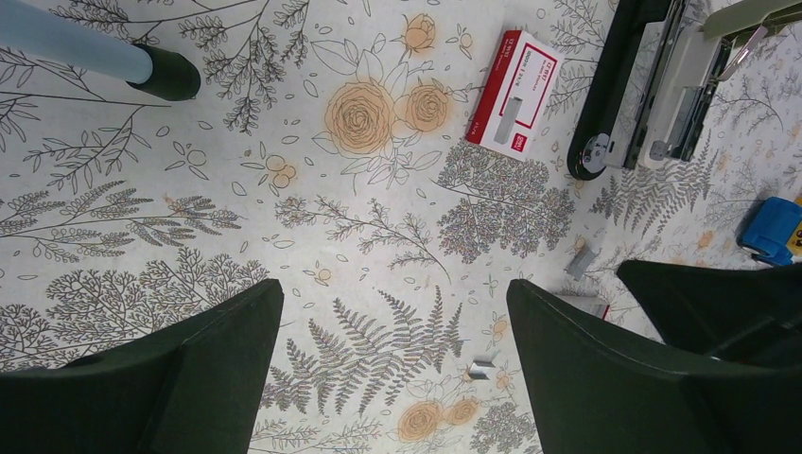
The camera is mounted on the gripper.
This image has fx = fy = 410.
What's the distance between the gripper's fingertips and the small red-and-white cardboard box at pixel (525, 70) in cm? Answer: roughly 16.0 centimeters
